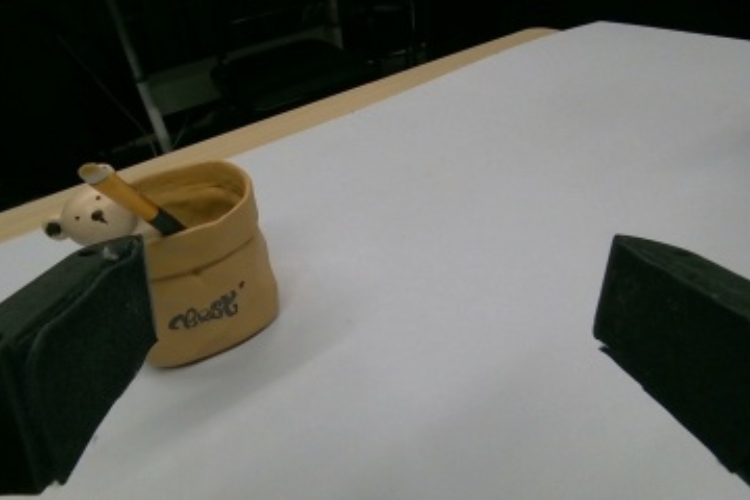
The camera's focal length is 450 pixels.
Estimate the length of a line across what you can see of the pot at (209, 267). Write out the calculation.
Actual size ≈ 9.9 cm
Edges: (199, 162), (215, 353)
Size in pixels = √((215 - 199)² + (353 - 162)²) = 192 px
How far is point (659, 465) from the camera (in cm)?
16.9
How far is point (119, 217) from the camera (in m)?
0.174
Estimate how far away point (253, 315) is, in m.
0.230
